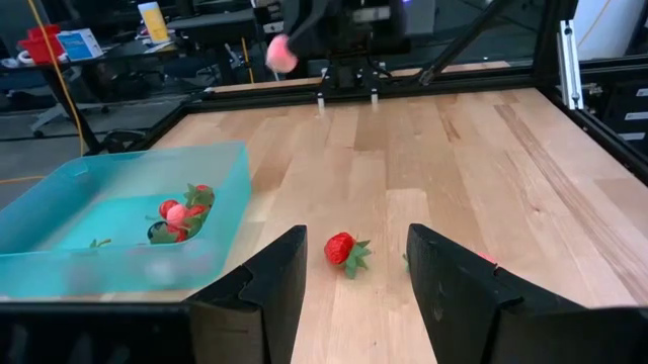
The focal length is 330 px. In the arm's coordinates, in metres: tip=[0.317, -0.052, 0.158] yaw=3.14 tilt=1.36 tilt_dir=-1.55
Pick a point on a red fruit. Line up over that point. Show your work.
Red fruit: at (342, 249)
Where the gripper would land: below the picture
Gap right in the picture ≈ -0.009 m
Gap up in the picture ≈ 0.146 m
Picture right, in the arm's axes = (cos(yaw), sin(yaw)) = (cos(3.14), sin(3.14)) = (-1.000, 0.002)
Picture up, in the arm's axes = (-sin(yaw), cos(yaw)) = (-0.002, -1.000)
Move = gap right * picture right + gap up * picture up = -0.009 * (-1.000, 0.002) + 0.146 * (-0.002, -1.000) = (0.009, -0.146) m
Goal = tip + move = (0.317, -0.052) + (0.009, -0.146) = (0.326, -0.198) m
Distance to move = sqrt(0.009^2 + (-0.146)^2) = 0.146 m
Lined up already (within 0.02 m)? 0.146 >= 0.02, so no
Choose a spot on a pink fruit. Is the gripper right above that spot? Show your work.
Pink fruit: at (278, 58)
Where the gripper would land: below the picture
Gap right in the picture ≈ -0.058 m
Gap up in the picture ≈ 0.263 m
Picture right, in the arm's axes = (cos(yaw), sin(yaw)) = (cos(3.14), sin(3.14)) = (-1.000, 0.002)
Picture up, in the arm's axes = (-sin(yaw), cos(yaw)) = (-0.002, -1.000)
Move = gap right * picture right + gap up * picture up = -0.058 * (-1.000, 0.002) + 0.263 * (-0.002, -1.000) = (0.057, -0.263) m
Goal = tip + move = (0.317, -0.052) + (0.057, -0.263) = (0.374, -0.315) m
Distance to move = sqrt(0.057^2 + (-0.263)^2) = 0.269 m
Lined up (within 0.02 m)? 0.269 >= 0.02, so no
